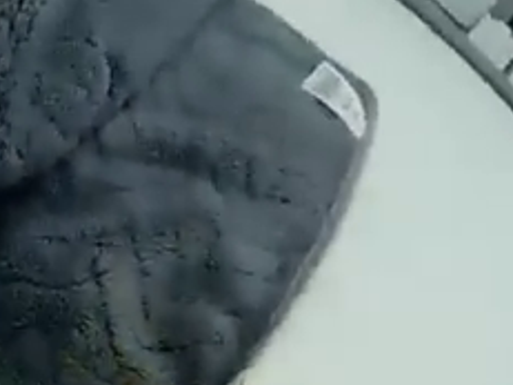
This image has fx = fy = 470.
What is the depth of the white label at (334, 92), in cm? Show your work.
True size ≈ 4.8 cm
Edge pixels: (311, 71), (366, 121)
Size in the image = √((366 − 311)² + (121 − 71)²) = 74 px
Distance = focal length × true size ÷ size in the image = 470 × 4.8 ÷ 74 = 30.5 cm
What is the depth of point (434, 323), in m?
0.202
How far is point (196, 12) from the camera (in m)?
0.252
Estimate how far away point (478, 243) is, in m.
0.289
